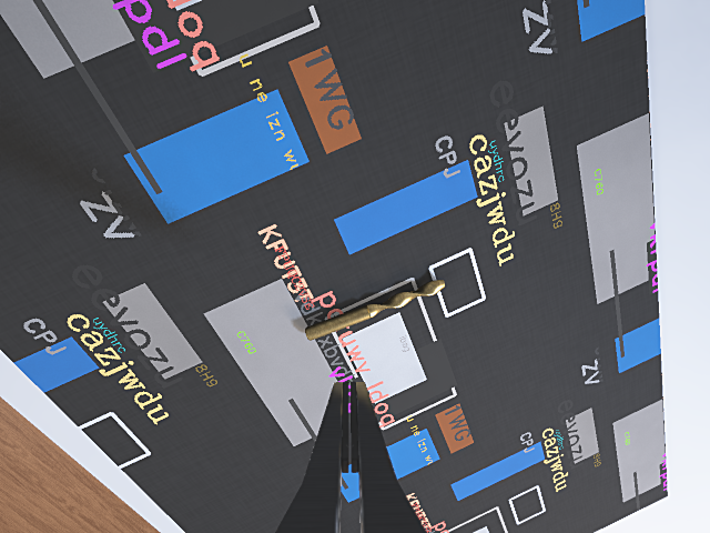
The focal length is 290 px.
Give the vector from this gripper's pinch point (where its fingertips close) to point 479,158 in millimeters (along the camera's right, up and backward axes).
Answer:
(75, 111, -53)

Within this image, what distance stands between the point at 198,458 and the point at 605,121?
33.8cm

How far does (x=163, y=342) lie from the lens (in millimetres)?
173

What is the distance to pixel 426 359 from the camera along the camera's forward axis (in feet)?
0.679

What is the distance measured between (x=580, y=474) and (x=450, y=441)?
0.492ft

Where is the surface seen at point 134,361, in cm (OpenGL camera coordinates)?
(-13.0, -5.6, -17.3)

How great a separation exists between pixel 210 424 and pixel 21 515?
1.976 m

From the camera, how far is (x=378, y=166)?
163 millimetres

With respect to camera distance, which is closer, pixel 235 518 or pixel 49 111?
pixel 49 111

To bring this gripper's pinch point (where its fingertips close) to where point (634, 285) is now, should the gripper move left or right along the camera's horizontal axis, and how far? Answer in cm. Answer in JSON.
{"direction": "right", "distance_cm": 20.9}

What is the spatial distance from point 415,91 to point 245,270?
0.134m

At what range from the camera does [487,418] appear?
233mm

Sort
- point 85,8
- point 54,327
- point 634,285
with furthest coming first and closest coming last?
point 634,285, point 54,327, point 85,8

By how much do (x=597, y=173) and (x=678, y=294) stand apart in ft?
0.449

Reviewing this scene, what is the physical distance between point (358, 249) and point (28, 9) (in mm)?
177

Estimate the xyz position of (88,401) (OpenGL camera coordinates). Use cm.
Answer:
(-16.0, -8.1, -17.6)

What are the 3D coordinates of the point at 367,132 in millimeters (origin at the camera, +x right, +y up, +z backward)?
(7, 72, -157)

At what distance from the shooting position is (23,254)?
0.486ft

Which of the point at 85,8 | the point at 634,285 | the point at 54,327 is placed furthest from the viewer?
the point at 634,285

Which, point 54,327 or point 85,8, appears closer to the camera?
point 85,8

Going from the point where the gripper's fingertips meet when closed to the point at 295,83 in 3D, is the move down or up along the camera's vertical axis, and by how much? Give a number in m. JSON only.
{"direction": "up", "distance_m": 0.139}

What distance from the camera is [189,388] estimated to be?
0.604 ft

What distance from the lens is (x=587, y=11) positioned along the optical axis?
0.158 metres

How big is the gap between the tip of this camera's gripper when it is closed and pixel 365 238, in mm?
86

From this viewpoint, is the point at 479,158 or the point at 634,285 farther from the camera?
the point at 634,285

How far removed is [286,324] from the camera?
18.2 cm

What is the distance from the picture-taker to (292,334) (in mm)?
185
